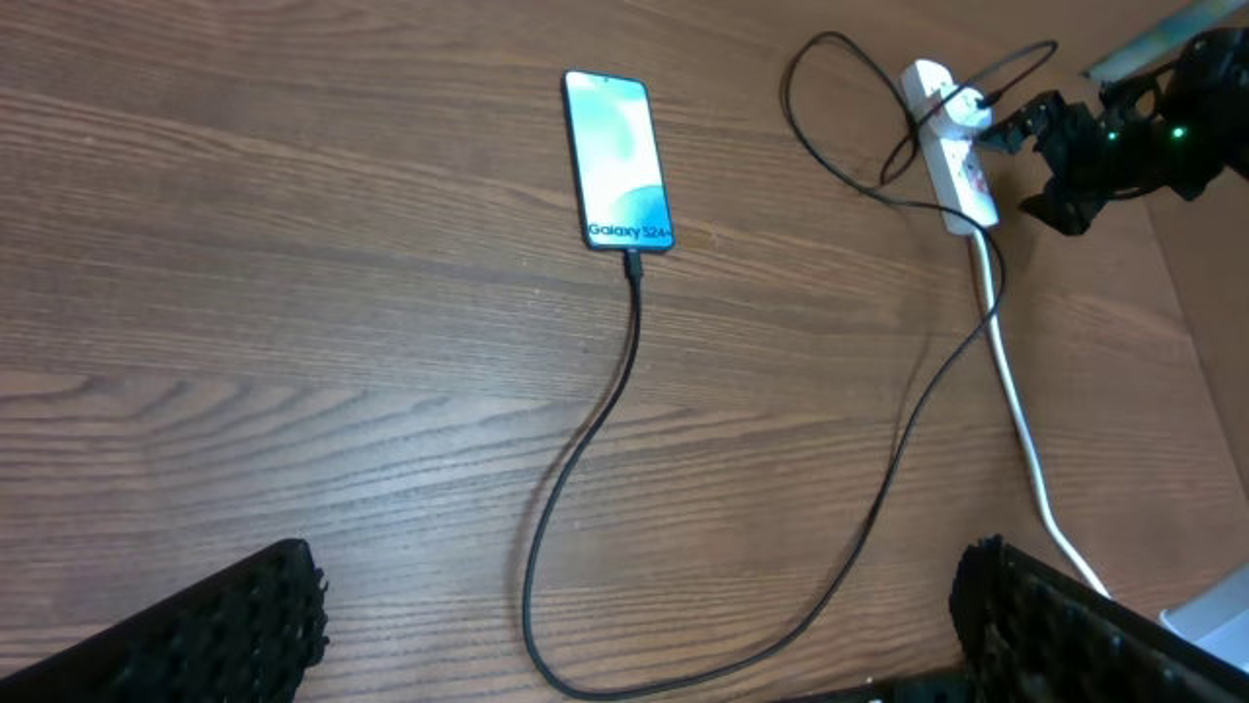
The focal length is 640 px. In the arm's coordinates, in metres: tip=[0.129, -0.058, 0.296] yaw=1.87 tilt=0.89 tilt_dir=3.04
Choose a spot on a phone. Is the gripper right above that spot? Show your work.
Phone: at (627, 217)
Going straight down, the gripper lands at: (385, 572)
Gap right in the picture: about 0.142 m
Gap up in the picture: about 0.262 m
Picture right, in the arm's axes = (cos(yaw), sin(yaw)) = (cos(1.87), sin(1.87)) = (-0.295, 0.956)
Picture up, in the arm's axes = (-sin(yaw), cos(yaw)) = (-0.956, -0.295)
Move = gap right * picture right + gap up * picture up = 0.142 * (-0.295, 0.956) + 0.262 * (-0.956, -0.295) = (-0.292, 0.058) m
New position = tip + move = (0.129, -0.058) + (-0.292, 0.058) = (-0.163, 0.000) m
Distance to move = sqrt((-0.292)^2 + 0.058^2) = 0.298 m
Lined up (within 0.02 m)? 0.298 >= 0.02, so no
